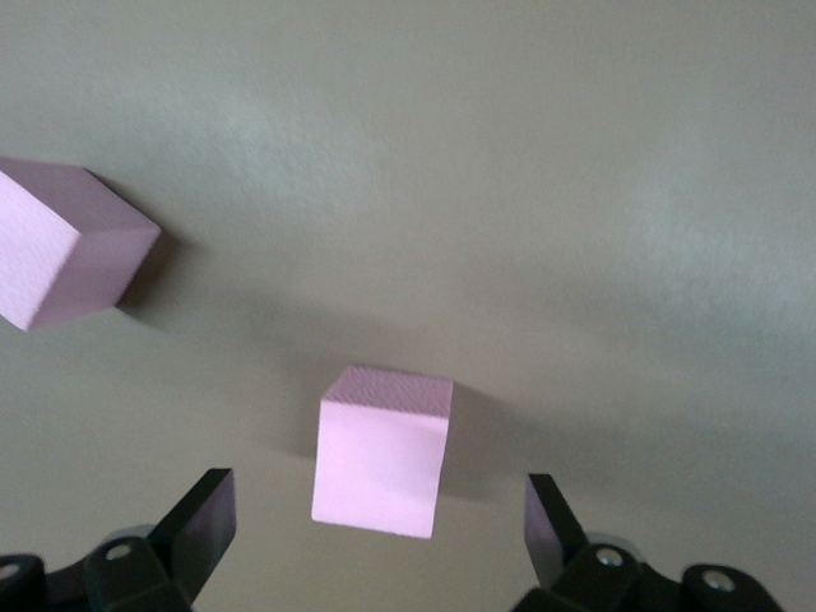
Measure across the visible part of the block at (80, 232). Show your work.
True span ≈ 8.4 cm
Endpoints: (80, 167), (80, 315)
Apparent span = 315 − 167 = 148 px
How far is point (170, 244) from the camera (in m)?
0.29
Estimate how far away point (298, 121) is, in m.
0.27
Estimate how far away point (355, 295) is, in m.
0.28
